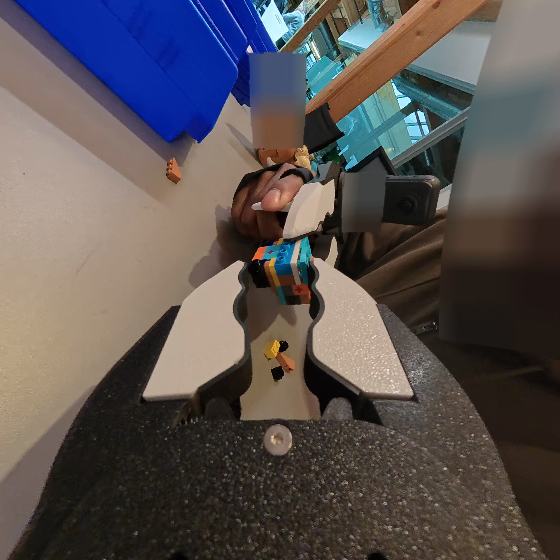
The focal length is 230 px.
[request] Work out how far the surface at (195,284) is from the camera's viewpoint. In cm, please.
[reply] 19.7 centimeters
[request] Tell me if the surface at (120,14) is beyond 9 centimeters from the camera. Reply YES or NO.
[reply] YES
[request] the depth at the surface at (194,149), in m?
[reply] 0.290 meters
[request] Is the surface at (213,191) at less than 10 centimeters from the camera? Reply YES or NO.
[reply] NO
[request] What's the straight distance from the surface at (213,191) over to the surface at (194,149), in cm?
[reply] 6.1 centimeters
